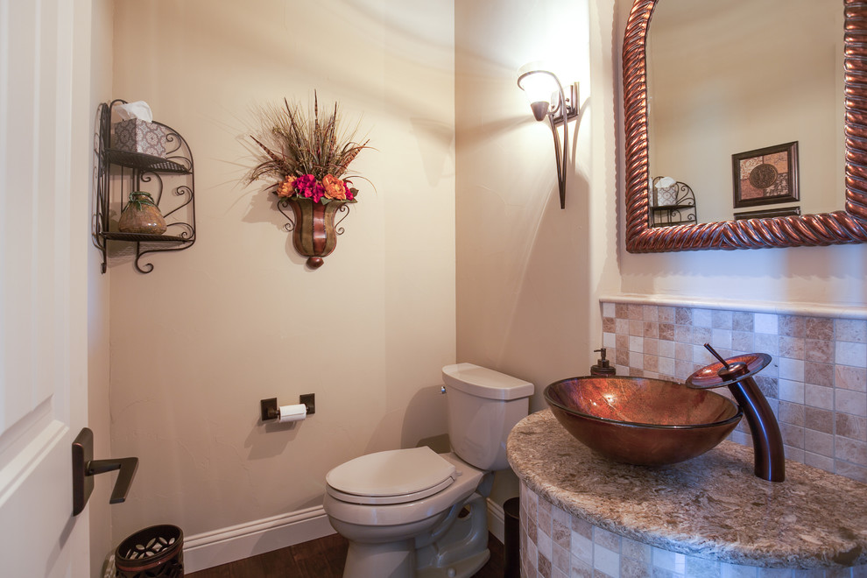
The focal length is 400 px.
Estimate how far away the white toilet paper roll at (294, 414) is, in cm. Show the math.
Edge pixels: (279, 415), (307, 411)
True span ~ 12.2 cm
Span in pixels = sqrt((307 - 279)**2 + (415 - 411)**2) = 28 px
Distance = focal length * true span / span in pixels = 400 * 12.2 / 28 = 174.3 cm
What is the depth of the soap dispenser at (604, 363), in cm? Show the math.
Edge pixels: (604, 347), (604, 376)
True span ~ 9.3 cm
Span in pixels = 376 - 347 = 29 px
Distance = focal length * true span / span in pixels = 400 * 9.3 / 29 = 128.3 cm
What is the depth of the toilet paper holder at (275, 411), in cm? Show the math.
Edge pixels: (260, 412), (315, 405)
True span ~ 24.3 cm
Span in pixels = sqrt((315 - 260)**2 + (412 - 405)**2) = 55 px
Distance = focal length * true span / span in pixels = 400 * 24.3 / 55 = 176.7 cm
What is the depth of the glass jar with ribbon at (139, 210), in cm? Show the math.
Edge pixels: (118, 224), (166, 224)
True span ~ 16.7 cm
Span in pixels = 166 - 118 = 48 px
Distance = focal length * true span / span in pixels = 400 * 16.7 / 48 = 139.2 cm
